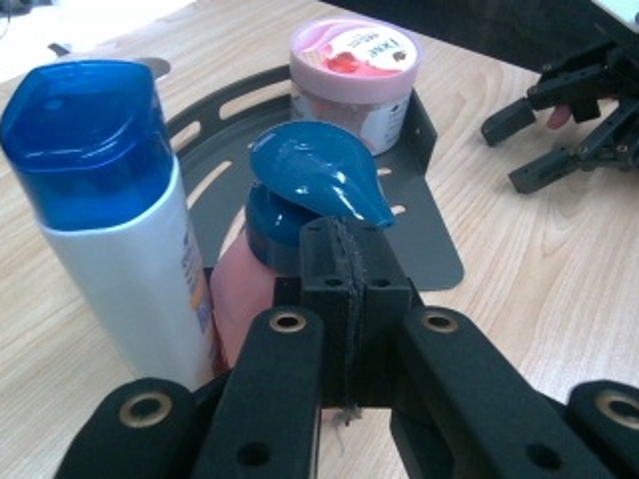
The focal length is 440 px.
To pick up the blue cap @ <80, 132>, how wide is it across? 33 mm
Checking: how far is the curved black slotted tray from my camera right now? 292 mm
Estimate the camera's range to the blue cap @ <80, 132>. 91 mm
